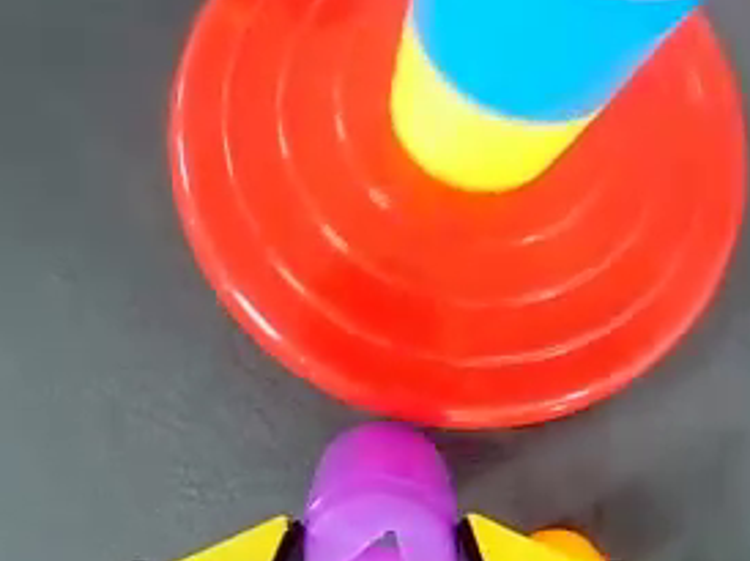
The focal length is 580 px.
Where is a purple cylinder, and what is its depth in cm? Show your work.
Location: (384, 510)
Opposite edges: (307, 528), (453, 528)
Apparent size = 453 - 307 = 146 px
Actual size ≈ 2.6 cm
Depth = focal length × actual size / apparent size = 580 × 2.6 / 146 = 10.3 cm
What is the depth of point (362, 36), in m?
0.14
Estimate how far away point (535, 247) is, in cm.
14.4
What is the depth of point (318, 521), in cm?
9.8
